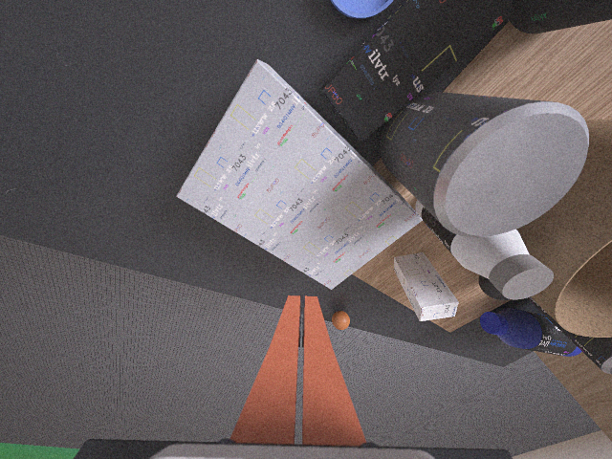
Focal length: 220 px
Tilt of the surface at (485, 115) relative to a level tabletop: 90 deg
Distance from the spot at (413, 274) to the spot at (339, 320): 13 cm
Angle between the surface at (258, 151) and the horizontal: 0 deg
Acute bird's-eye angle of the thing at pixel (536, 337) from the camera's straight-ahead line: 71 deg
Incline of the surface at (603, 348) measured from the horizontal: 90 deg
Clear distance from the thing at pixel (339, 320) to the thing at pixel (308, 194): 11 cm
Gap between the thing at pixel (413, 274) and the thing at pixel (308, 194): 7 cm
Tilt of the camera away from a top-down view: 34 deg
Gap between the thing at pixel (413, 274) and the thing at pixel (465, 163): 11 cm
